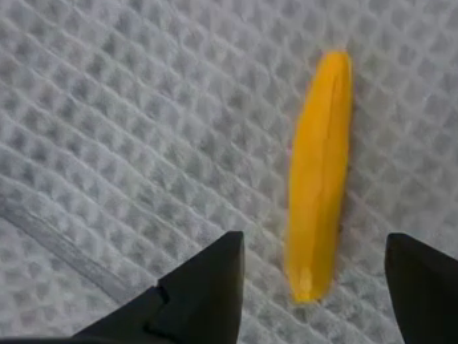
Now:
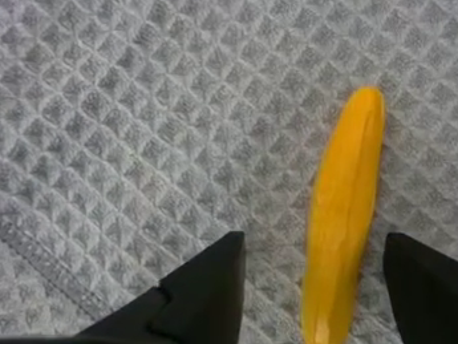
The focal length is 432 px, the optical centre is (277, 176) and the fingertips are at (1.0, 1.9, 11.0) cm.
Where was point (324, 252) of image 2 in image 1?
[303, 208]
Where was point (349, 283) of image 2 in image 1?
[329, 234]
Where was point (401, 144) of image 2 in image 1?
[371, 102]
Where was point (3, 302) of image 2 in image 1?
[15, 279]
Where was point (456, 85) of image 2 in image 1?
[419, 43]
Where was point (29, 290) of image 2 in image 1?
[38, 266]
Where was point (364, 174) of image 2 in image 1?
[336, 134]
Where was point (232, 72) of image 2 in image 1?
[209, 48]
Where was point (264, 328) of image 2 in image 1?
[256, 283]
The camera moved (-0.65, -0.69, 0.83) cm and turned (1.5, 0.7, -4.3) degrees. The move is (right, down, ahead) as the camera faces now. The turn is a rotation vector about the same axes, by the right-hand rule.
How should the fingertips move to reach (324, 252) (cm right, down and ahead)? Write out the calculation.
In image 1: (303, 208)
Lens distortion: small
Corrected for the turn = (303, 208) rotated by (-1.5, -0.7, 4.3) degrees = (295, 221)
Disparity in y = 221 − 252 = -31 px
Pixels from centre = 221 − 176 = 45 px
Depth = (focal length × move down − pixels from centre × move ahead) ÷ disparity = (432 × (-0.69) − 45 × 0.83) ÷ (-31) = (-298.08 − 37.35) ÷ (-31) = -335.43 ÷ (-31) = 10.8 cm
Right of the camera = (x − centre x) × depth ÷ focal length = (324 − 277) × 10.8 ÷ 432 = 1.2 cm
Down from the camera = (y − centre y) × depth ÷ focal length = (252 − 176) × 10.8 ÷ 432 = 1.9 cm
From the fingertips = (right, down, depth) − fingertips = (1.2, 1.9, 10.8) − (1.0, 1.9, 11.0) = (0.2, 0.0, -0.2) cm
Between the fingers? yes
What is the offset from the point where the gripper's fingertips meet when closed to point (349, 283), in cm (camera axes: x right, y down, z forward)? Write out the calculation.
In image 1: (329, 234)
Lens distortion: small
Corrected for the turn = (329, 234) rotated by (-1.5, -0.7, 4.3) degrees = (319, 249)
Disparity in y = 249 − 283 = -34 px
Pixels from centre = 249 − 176 = 73 px
Depth = (focal length × move down − pixels from centre × move ahead) ÷ disparity = (432 × (-0.69) − 73 × 0.83) ÷ (-34) = (-298.08 − 60.59) ÷ (-34) = -358.67 ÷ (-34) = 10.5 cm
Right of the camera = (x − centre x) × depth ÷ focal length = (349 − 277) × 10.5 ÷ 432 = 1.8 cm
Down from the camera = (y − centre y) × depth ÷ focal length = (283 − 176) × 10.5 ÷ 432 = 2.6 cm
From the fingertips = (right, down, depth) − fingertips = (1.8, 2.6, 10.5) − (1.0, 1.9, 11.0) = (0.8, 0.7, -0.5) cm
Between the fingers? yes
